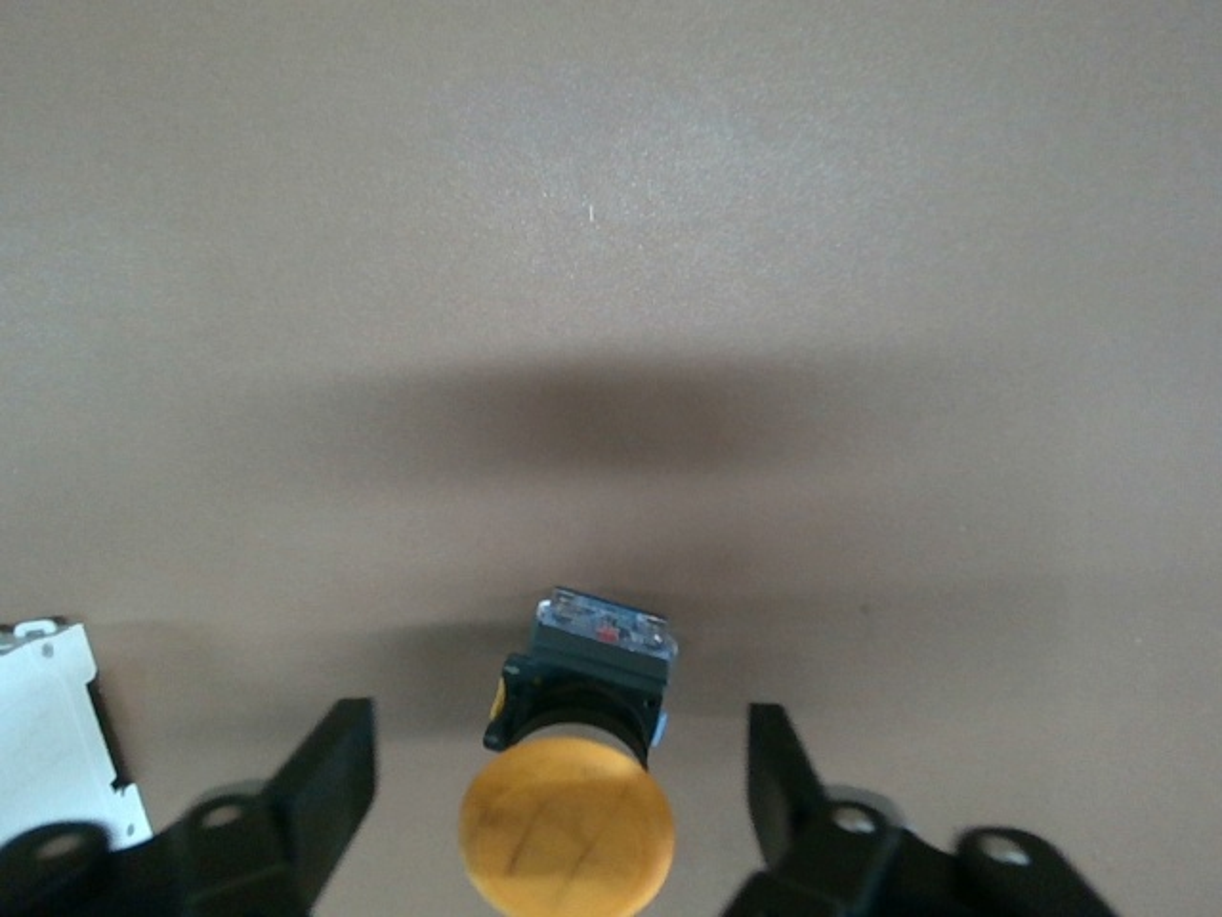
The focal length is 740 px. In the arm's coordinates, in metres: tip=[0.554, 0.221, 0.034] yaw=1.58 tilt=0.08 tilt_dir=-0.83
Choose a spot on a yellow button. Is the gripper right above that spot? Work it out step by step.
Yellow button: pixel (566, 831)
Spot straight below the gripper: (567, 730)
Offset right in the image ~ 0.004 m
Offset up in the image ~ 0.001 m
Image right, in the arm's axes = (cos(yaw), sin(yaw)) = (cos(1.58), sin(1.58)) = (-0.009, 1.000)
Image up, in the arm's axes = (-sin(yaw), cos(yaw)) = (-1.000, -0.009)
Move = offset right * image right + offset up * image up = 0.004 * (-0.009, 1.000) + 0.001 * (-1.000, -0.009) = (-0.001, 0.004) m
New position = tip + move = (0.554, 0.221) + (-0.001, 0.004) = (0.553, 0.225) m
Distance to move = sqrt((-0.001)**2 + 0.004**2) = 0.004 m
Lined up (within 0.02 m)? 0.004 < 0.02, so yes
